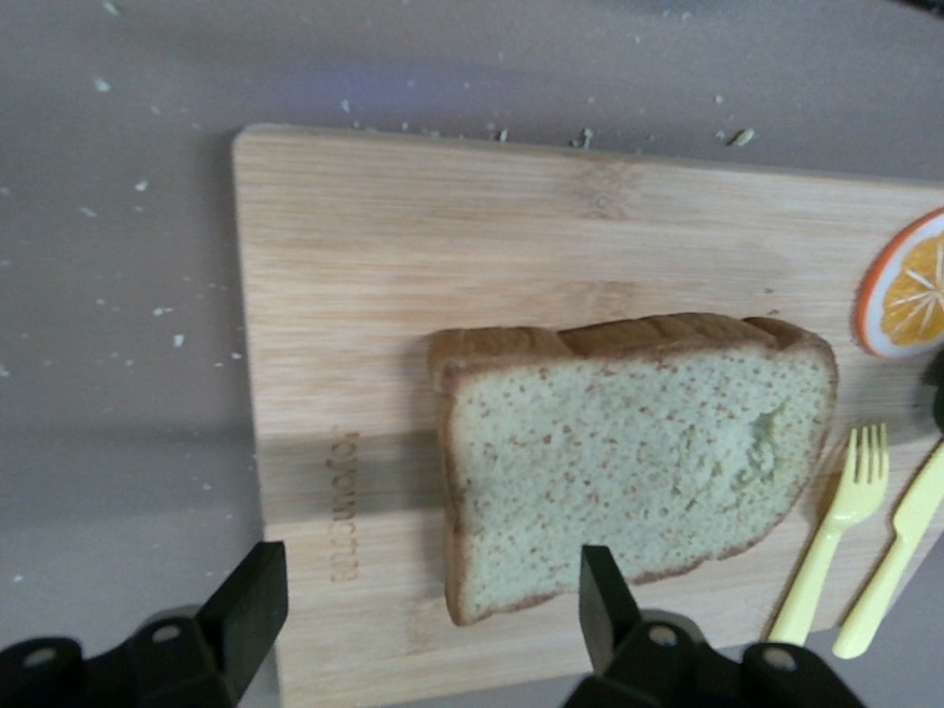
Input: How should I move — left/right, up/down — so the gripper aims at the orange slice at (907, 285) in millimetres? Count left and down as positive.
Output: (-164, -80)
Input: How should the jaws travel relative to themselves to get to the pale wooden cutting board at (370, 295) in millimetres? Count left and down and forward as positive.
Output: (+19, -77, +6)
Input: Along the line the hand is pointing, how far ahead of the fingertips does the yellow plastic fork at (840, 533) lie in millimetres?
Output: 89
Input: Is the yellow plastic fork at (840, 533) located at the right of the gripper, in this picture?
Output: yes
